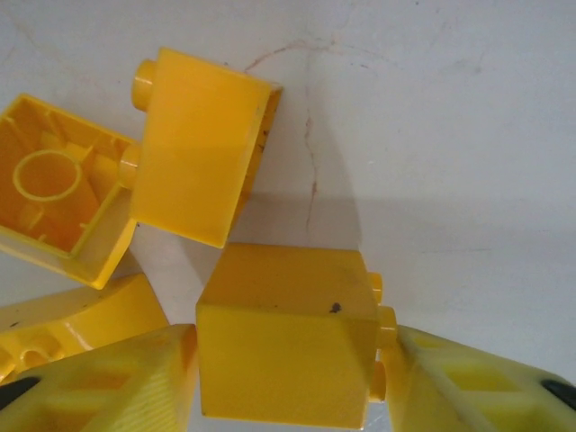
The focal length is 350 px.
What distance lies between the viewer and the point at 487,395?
6.0 centimetres

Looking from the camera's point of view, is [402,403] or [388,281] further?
[388,281]

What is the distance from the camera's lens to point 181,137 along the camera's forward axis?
6.1 centimetres

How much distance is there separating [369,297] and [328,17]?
64 millimetres

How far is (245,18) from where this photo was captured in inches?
3.21

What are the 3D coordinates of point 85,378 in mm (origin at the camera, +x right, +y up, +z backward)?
(-38, -31, -67)

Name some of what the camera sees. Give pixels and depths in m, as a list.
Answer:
- yellow brick (284,346): 0.074 m

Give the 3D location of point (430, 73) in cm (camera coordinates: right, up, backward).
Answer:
(3.4, 3.4, -8.3)

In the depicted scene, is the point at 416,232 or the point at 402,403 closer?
the point at 402,403

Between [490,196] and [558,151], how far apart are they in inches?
0.74

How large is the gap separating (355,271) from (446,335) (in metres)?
0.04

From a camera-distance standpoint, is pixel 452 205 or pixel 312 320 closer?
pixel 312 320

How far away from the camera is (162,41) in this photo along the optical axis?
0.08 metres

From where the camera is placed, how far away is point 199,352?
3.01 inches

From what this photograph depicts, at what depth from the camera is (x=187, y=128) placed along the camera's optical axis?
60 millimetres

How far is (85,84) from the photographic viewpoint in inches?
3.49

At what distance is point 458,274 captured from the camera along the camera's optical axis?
0.330ft
